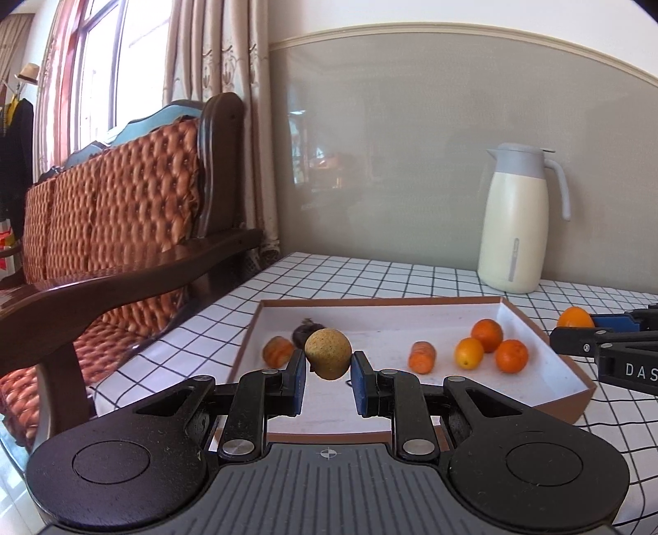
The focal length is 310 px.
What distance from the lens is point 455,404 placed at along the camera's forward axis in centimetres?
8.1

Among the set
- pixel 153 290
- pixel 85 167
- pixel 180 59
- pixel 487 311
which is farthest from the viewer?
pixel 85 167

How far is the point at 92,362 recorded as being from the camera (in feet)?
1.701

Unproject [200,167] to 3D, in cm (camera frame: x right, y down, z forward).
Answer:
(-28.3, -25.8, 60.4)

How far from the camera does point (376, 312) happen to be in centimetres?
39.1

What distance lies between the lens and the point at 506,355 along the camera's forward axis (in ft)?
0.961

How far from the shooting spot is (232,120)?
0.624 m

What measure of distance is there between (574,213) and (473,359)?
51.6 centimetres

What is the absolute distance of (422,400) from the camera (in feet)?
0.266

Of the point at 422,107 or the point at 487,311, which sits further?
the point at 422,107

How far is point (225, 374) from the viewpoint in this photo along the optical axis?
0.318 meters

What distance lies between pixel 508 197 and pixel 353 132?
1.236ft

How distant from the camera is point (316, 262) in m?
0.681

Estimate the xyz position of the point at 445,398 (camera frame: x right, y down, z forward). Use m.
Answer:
(0.037, 0.036, 0.089)

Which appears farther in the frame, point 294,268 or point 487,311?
point 294,268

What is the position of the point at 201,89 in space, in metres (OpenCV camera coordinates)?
(-0.335, -0.514, 0.643)

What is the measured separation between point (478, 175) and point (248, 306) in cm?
54.0

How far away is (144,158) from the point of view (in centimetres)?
64.7

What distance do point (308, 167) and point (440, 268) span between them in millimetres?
394

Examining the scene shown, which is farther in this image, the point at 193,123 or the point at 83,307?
the point at 193,123

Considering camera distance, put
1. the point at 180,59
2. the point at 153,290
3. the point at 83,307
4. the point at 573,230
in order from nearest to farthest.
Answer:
the point at 83,307, the point at 153,290, the point at 573,230, the point at 180,59

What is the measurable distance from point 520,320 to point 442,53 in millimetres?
587

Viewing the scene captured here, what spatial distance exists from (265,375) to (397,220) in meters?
0.638
